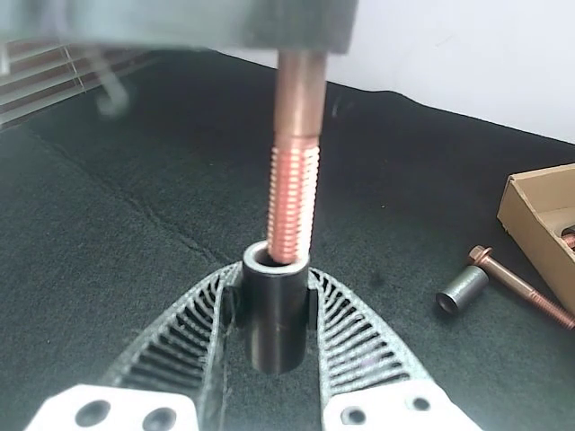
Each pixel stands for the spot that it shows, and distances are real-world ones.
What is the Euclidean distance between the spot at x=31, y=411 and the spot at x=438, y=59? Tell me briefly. Looks like 459 mm.
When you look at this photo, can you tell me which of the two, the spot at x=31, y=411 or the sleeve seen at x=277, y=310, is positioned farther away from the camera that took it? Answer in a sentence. The spot at x=31, y=411, it's more distant.
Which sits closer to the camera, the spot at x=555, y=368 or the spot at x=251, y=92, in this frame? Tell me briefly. Looks like the spot at x=555, y=368.
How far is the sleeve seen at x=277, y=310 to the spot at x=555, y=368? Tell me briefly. About 210 mm apart.
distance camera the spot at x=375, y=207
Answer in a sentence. Its depth is about 353 mm.
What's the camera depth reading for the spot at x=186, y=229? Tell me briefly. Around 363 mm.
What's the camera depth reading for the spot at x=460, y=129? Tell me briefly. 423 mm from the camera.
